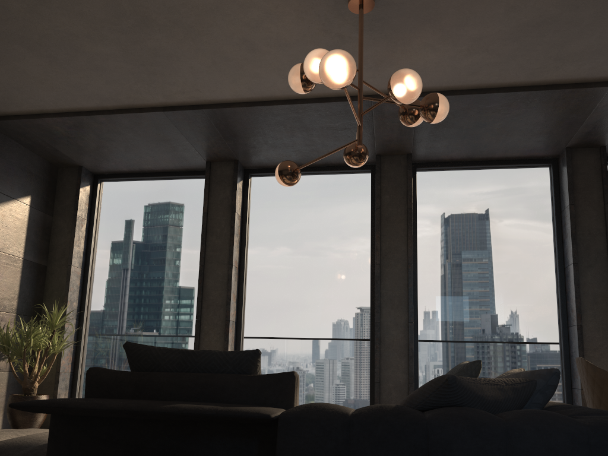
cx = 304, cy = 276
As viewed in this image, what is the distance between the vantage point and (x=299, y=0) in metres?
3.39

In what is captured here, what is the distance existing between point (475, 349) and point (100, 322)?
421cm

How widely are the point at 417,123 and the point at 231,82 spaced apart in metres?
1.68

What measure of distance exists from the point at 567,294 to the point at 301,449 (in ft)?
15.3

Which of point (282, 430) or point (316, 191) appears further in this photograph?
point (316, 191)

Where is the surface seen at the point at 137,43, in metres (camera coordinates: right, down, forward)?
(-1.24, -1.73, 3.89)

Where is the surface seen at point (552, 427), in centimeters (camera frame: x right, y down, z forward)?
(66, 40, 140)

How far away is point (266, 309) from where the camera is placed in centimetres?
584

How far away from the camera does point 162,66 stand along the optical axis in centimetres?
418

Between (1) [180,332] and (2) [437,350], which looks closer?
(2) [437,350]

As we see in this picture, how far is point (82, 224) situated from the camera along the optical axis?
245 inches

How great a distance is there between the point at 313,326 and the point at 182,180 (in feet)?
7.81

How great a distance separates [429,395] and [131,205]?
546cm

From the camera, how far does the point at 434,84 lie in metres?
4.33

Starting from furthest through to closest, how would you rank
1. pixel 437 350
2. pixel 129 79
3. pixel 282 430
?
pixel 437 350 → pixel 129 79 → pixel 282 430

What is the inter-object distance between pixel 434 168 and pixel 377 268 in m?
1.36

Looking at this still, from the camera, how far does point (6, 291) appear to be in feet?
17.8

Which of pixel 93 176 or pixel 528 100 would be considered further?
pixel 93 176

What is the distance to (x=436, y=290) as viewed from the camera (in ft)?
18.3

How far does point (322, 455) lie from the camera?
1.45 meters

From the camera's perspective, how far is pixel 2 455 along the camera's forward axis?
1989 mm

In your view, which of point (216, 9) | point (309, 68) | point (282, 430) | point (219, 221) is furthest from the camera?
point (219, 221)

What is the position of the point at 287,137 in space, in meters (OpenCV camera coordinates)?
(-0.16, -1.40, 5.29)
